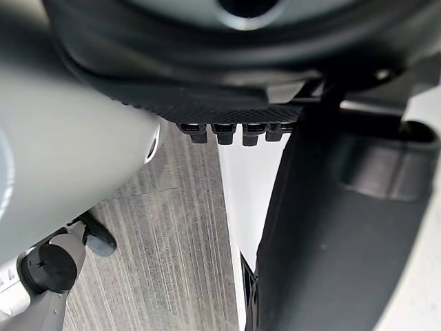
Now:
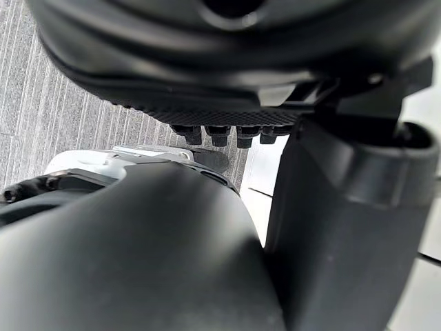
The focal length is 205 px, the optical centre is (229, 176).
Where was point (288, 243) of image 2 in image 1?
on the gripper
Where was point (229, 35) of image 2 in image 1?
moved
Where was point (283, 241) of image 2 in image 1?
on the gripper
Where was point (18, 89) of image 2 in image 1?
out of view
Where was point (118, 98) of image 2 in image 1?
on the gripper
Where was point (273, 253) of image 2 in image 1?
on the gripper
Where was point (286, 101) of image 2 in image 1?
on the gripper
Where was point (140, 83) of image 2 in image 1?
on the gripper
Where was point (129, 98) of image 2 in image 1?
on the gripper
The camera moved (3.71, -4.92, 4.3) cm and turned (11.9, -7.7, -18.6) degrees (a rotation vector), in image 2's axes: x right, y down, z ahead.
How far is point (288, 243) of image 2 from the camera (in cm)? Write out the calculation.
Match in image 1: it moves with the camera, so can't triangulate
Depth by eye ≈ 5.8 cm
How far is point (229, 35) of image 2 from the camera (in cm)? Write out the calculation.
Match in image 1: it moved, so can't triangulate
Depth by eye ≈ 4.3 cm
